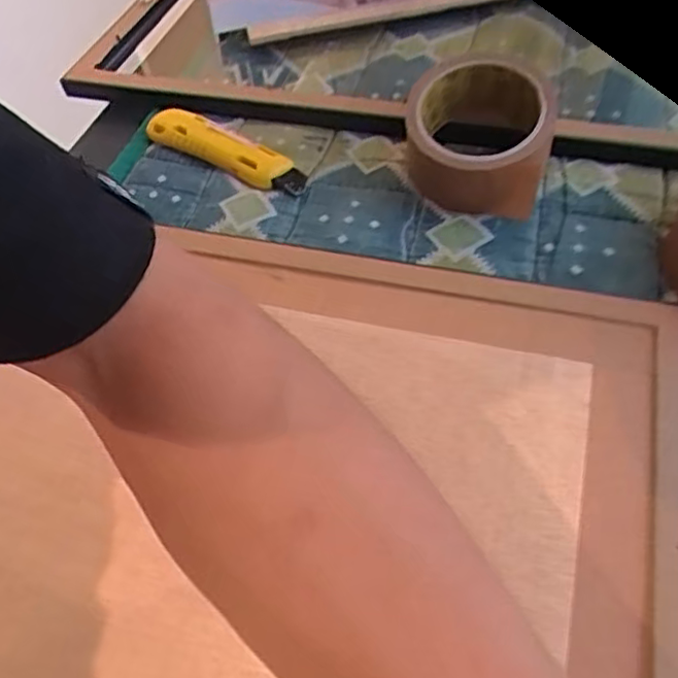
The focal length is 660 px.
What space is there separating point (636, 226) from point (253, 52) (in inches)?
14.31

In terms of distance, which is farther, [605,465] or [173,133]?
[173,133]

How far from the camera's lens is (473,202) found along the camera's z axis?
436mm

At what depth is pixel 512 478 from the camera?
31.5 cm

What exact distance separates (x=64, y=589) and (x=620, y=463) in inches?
10.48

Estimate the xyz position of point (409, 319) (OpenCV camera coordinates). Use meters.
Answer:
(0.041, -0.011, 0.377)

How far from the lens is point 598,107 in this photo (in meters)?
0.48

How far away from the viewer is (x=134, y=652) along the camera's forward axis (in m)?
0.28

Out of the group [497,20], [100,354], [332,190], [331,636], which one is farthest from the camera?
[497,20]

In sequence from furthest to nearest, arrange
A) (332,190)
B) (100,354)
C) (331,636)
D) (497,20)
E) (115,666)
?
(497,20), (332,190), (115,666), (100,354), (331,636)

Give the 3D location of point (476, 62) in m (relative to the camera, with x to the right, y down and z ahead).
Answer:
(0.087, -0.175, 0.415)

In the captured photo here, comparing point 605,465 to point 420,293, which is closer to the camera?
point 605,465

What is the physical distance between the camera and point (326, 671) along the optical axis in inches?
6.22

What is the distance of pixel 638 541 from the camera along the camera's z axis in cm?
29.0

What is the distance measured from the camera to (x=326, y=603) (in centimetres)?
15.6

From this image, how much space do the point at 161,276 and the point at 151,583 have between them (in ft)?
0.57

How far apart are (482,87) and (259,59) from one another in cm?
23.9

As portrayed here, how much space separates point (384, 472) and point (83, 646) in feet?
0.63

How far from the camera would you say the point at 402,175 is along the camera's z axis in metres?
0.48

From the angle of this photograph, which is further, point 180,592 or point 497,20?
point 497,20

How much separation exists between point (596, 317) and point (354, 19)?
35.0cm

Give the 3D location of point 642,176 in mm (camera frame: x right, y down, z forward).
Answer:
(205, -110, 443)

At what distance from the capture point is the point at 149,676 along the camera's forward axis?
274 mm
